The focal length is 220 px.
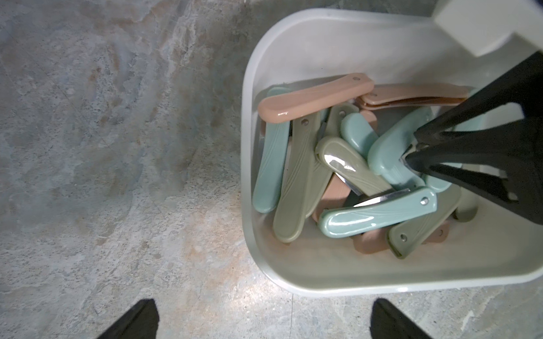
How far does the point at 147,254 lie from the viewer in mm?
178

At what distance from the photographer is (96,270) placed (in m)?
0.170

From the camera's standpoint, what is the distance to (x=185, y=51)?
18.5 cm

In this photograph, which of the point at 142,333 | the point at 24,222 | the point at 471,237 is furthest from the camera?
the point at 471,237

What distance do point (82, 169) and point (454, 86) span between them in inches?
12.66

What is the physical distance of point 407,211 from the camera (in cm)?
18.6

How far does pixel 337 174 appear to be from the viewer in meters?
0.183

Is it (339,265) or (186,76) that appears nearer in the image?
(339,265)

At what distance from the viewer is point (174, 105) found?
18.3 cm

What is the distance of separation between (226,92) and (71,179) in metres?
0.140

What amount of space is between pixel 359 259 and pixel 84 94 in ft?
0.816

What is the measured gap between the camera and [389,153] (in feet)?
0.582

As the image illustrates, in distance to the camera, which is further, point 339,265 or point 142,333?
point 339,265

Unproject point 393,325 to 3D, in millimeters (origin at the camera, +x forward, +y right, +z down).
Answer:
(77, 43, 51)

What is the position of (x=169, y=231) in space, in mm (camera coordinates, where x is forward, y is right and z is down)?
(181, -87, 49)

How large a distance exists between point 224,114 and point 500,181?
0.626 feet

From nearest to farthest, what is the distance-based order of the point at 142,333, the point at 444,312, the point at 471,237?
the point at 142,333 < the point at 471,237 < the point at 444,312

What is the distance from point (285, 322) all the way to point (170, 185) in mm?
157

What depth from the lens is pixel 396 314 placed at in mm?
80

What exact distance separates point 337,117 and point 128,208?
0.608ft

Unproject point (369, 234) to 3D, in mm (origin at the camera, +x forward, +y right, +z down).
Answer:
(185, 80, 51)

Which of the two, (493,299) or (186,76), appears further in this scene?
(493,299)

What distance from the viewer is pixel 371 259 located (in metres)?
0.176
